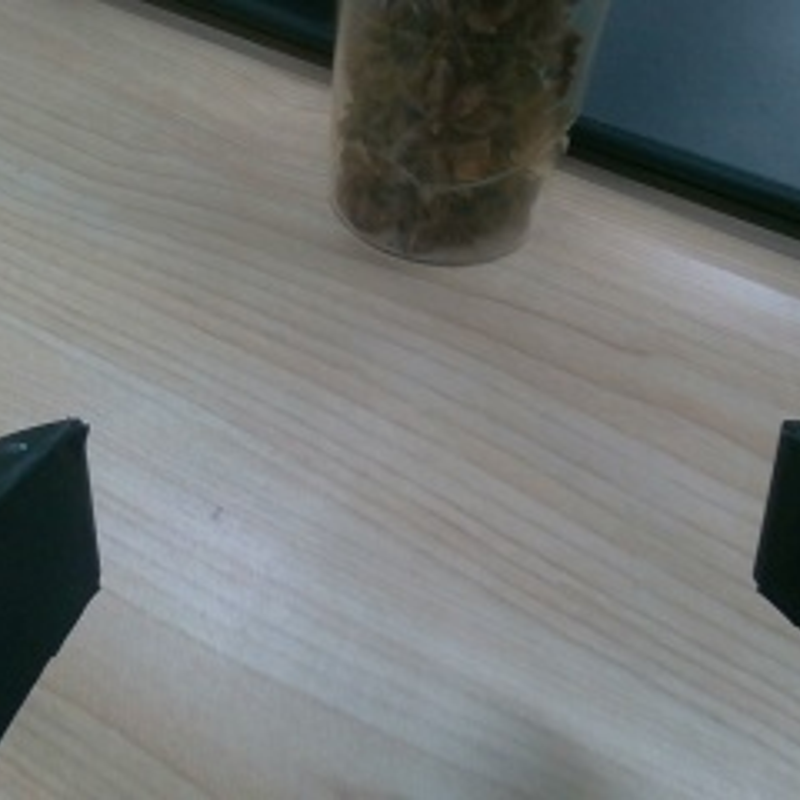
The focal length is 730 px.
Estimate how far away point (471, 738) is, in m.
0.128
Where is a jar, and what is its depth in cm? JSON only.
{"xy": [458, 71], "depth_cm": 16.2}
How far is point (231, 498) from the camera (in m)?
0.154
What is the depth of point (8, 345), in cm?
17.6
